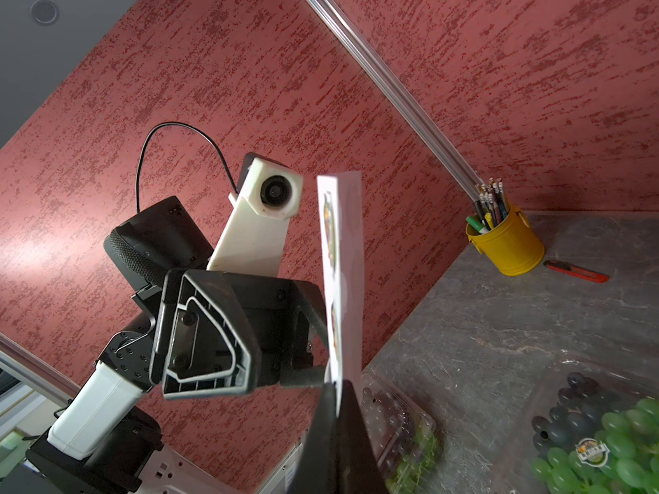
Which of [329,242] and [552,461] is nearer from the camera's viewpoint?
[329,242]

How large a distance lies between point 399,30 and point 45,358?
1036 millimetres

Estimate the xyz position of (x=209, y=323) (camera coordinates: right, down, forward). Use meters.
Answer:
(-0.066, 0.039, 0.152)

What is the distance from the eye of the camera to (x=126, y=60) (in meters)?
0.607

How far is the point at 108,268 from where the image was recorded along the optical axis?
65.1 cm

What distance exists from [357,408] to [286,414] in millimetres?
790

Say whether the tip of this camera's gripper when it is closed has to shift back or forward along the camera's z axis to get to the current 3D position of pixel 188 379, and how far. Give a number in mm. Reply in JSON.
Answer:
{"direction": "forward", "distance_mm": 47}

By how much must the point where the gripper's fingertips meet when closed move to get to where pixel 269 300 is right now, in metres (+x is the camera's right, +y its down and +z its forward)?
(-0.043, -0.015, 0.095)

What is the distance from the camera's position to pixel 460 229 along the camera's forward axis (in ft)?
2.571

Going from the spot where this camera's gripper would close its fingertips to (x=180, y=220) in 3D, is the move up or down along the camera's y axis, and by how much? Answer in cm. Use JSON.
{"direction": "up", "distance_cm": 7.0}

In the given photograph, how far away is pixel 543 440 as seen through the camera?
0.972 ft

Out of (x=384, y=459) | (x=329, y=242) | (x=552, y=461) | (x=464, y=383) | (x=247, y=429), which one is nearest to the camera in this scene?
(x=329, y=242)

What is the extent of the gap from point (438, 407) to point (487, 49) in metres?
0.578

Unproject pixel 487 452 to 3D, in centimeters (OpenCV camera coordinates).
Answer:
(22.6, 27.3, 39.9)

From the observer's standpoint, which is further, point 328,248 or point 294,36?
point 294,36

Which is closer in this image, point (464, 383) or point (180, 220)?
point (180, 220)

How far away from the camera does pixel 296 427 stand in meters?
0.771

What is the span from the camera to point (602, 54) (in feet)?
1.114

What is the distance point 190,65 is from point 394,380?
815 mm

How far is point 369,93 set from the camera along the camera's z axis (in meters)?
0.698

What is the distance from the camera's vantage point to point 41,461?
1.047 feet

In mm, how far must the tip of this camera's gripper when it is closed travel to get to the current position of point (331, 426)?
21

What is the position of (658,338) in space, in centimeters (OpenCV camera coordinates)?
(40.1, 10.4, 33.6)

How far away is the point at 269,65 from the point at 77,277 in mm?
640

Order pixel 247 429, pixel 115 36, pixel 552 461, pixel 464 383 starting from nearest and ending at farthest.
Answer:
pixel 552 461, pixel 464 383, pixel 115 36, pixel 247 429

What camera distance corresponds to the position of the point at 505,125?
1.766ft

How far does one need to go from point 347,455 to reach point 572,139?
1.977 feet
